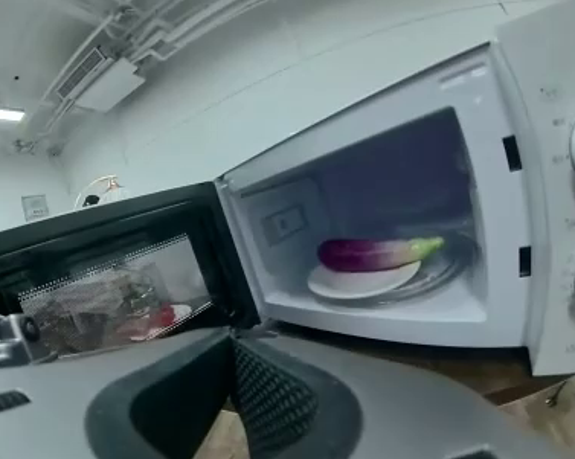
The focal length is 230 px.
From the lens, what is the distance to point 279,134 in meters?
2.262

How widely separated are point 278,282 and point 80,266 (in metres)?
0.286

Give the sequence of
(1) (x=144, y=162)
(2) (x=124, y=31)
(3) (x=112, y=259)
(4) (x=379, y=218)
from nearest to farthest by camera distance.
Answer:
(3) (x=112, y=259) → (4) (x=379, y=218) → (2) (x=124, y=31) → (1) (x=144, y=162)

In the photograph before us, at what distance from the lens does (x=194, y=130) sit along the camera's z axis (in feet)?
7.846

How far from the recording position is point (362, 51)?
6.236 feet

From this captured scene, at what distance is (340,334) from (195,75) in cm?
290.8

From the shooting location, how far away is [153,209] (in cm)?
23.7

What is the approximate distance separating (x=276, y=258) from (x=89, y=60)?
2.983 meters

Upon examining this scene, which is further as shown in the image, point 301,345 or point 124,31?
point 124,31

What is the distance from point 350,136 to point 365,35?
2542mm

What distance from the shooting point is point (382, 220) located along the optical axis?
1.565 ft

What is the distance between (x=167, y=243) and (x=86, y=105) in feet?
11.534

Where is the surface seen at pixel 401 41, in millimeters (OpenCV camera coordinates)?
(1204, -1745, 1804)

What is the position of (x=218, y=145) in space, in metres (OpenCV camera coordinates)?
(-0.746, -0.948, 2.397)

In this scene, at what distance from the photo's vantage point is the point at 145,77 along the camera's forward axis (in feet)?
7.396

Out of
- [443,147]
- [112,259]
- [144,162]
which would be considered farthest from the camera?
[144,162]

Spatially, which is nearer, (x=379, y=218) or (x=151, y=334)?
(x=151, y=334)

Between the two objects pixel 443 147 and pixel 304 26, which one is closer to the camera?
pixel 443 147

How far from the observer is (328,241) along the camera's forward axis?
35.5 centimetres

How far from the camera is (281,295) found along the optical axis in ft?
1.187

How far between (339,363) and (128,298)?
0.802ft

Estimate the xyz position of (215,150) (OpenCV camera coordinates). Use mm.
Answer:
(-788, -903, 2416)

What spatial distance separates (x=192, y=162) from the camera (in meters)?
2.496
